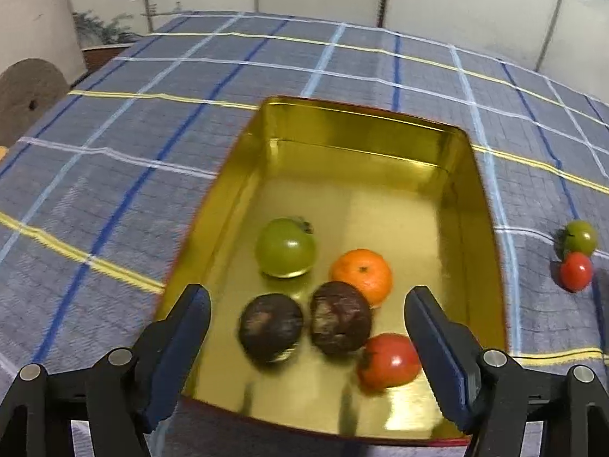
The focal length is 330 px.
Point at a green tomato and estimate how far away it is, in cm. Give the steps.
Pixel: (284, 244)
Endpoints: (255, 247), (315, 247)
Size in the image = 315 - 255 = 60 px
Physical size ≈ 3.6 cm
Distance from the camera = focal length · physical size / size in the image = 330 · 3.6 / 60 = 19.8 cm
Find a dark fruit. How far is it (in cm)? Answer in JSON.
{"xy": [339, 307], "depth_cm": 16.5}
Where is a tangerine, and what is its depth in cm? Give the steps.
Pixel: (360, 268)
Endpoints: (340, 256), (389, 290)
Size in the image = √((389 - 340)² + (290 - 256)²) = 60 px
Physical size ≈ 3.6 cm
Distance from the camera = focal length · physical size / size in the image = 330 · 3.6 / 60 = 19.8 cm
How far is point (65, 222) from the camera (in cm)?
23.3
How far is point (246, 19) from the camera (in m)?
0.568
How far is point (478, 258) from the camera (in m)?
0.199
